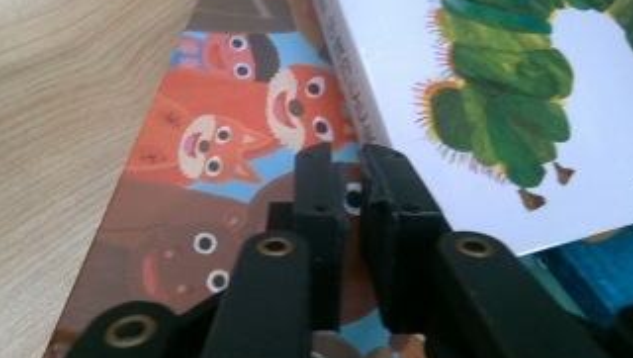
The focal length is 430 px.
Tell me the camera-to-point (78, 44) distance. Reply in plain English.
Around 13.8 centimeters.
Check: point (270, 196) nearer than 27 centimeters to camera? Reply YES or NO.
YES
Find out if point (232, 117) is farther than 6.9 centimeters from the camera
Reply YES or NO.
YES
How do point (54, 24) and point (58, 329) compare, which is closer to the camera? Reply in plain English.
Point (58, 329) is in front.
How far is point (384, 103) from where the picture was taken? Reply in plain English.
Estimated at 10.2 centimeters.
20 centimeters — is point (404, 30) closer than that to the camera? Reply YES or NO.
YES
